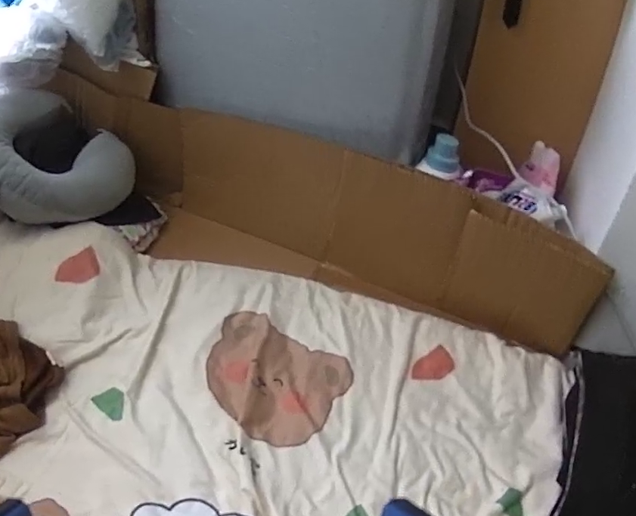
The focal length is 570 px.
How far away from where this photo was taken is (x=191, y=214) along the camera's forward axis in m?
1.025

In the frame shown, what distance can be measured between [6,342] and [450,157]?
0.721 meters

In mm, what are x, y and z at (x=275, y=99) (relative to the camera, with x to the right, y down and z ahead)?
(-60, -259, 883)

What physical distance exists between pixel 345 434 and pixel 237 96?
21.99 inches

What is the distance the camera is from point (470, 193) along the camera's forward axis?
31.94 inches

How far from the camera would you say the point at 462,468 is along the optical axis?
677 mm

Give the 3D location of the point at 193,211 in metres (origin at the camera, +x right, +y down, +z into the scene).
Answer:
(-0.226, -0.089, 1.021)

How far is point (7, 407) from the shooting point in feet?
1.943

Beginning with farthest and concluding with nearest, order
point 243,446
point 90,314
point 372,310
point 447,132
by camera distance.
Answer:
1. point 447,132
2. point 372,310
3. point 90,314
4. point 243,446

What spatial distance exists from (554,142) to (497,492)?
0.654m

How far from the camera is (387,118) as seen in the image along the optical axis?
0.857 metres

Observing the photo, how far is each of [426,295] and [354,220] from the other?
171 millimetres

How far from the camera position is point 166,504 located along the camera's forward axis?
56.7 cm

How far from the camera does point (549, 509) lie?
2.085 ft

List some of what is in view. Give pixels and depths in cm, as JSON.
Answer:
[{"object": "folded black garment", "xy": [634, 453], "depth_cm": 62.1}, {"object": "cream bear-print sheet", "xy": [286, 293], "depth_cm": 86.9}, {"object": "grey neck pillow", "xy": [44, 159], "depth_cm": 84.3}]

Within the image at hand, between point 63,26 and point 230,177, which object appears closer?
point 63,26

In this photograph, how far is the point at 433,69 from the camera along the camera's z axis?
2.806ft

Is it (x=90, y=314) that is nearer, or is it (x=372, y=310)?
(x=90, y=314)
